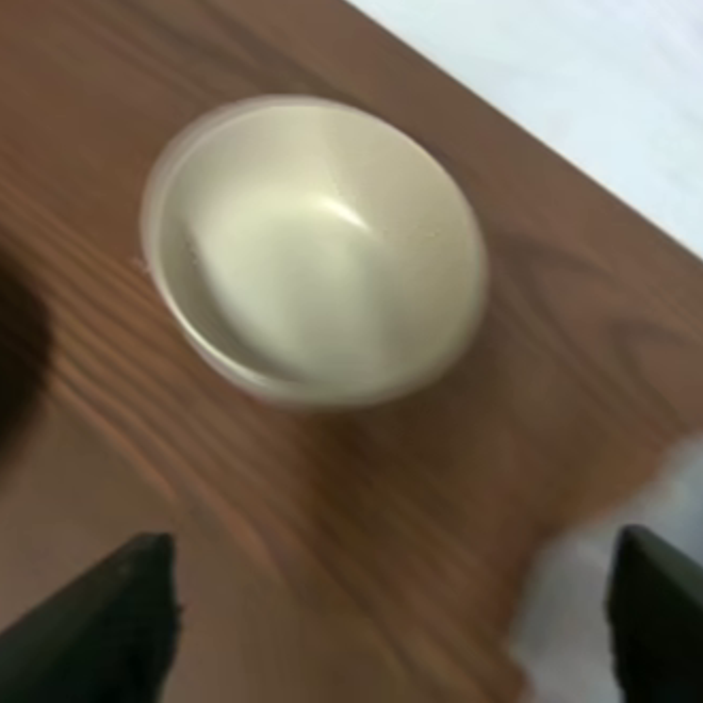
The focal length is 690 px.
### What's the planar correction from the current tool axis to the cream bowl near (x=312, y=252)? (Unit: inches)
1.6 inches to the left; 2.9 inches down.

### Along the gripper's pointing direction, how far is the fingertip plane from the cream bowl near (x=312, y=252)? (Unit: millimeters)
320 millimeters.

